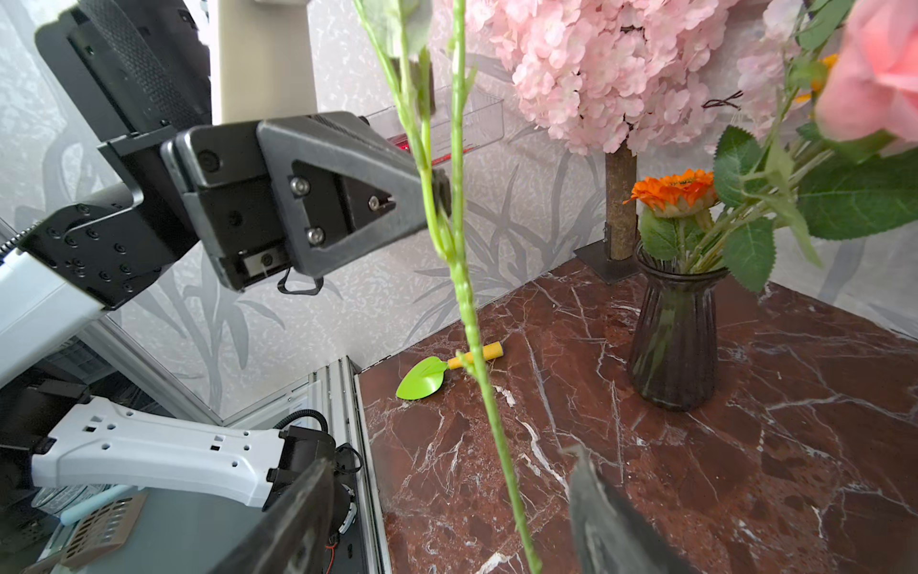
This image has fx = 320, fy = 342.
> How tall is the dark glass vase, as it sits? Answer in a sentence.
It stands 0.203 meters high.
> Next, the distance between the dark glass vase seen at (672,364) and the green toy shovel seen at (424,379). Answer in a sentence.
My estimate is 0.375 meters.
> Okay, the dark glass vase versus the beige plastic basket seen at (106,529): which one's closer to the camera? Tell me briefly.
The dark glass vase.
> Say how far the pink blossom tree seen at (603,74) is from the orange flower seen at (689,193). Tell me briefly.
Close to 0.230 meters.
